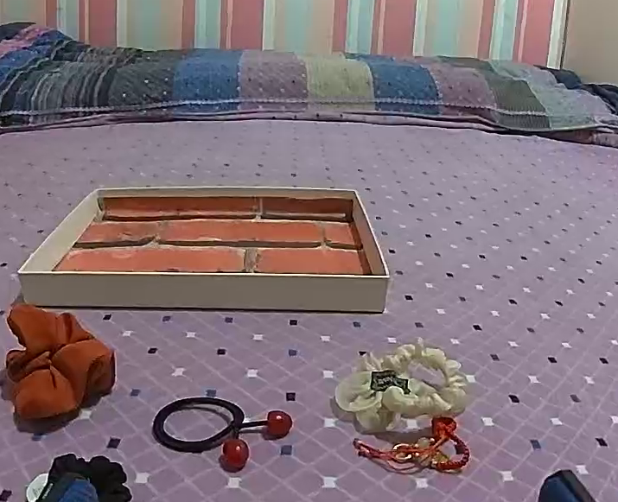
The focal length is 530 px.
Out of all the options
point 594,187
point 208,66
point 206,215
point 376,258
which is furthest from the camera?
point 208,66

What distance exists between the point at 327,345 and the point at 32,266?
286 millimetres

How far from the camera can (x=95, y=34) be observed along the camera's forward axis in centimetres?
177.2

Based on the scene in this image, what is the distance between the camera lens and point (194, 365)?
1.230 feet

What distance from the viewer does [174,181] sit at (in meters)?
0.780

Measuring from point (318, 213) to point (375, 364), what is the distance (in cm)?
34.1

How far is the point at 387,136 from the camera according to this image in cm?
115.9

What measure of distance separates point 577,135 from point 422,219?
0.929 meters

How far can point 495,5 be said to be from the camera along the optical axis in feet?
5.764

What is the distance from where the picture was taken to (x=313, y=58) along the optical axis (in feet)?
4.474

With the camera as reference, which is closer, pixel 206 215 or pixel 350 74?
pixel 206 215

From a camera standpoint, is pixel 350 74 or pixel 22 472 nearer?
pixel 22 472

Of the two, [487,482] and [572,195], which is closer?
[487,482]

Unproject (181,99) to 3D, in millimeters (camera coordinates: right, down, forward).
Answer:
(-305, -374, 1244)

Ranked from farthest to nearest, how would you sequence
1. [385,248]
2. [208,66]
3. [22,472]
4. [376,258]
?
[208,66]
[385,248]
[376,258]
[22,472]

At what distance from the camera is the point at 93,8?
1.729 m

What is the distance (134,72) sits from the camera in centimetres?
128.4

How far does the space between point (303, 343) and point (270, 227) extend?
24.3cm

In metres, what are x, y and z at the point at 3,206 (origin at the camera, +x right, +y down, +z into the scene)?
(-0.453, -0.079, 0.705)

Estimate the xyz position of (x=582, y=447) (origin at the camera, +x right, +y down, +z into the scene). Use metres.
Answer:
(0.181, 0.124, 0.301)

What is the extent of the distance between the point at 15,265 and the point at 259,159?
0.473 m

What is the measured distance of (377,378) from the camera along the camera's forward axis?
342 millimetres

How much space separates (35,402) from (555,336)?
0.417 meters
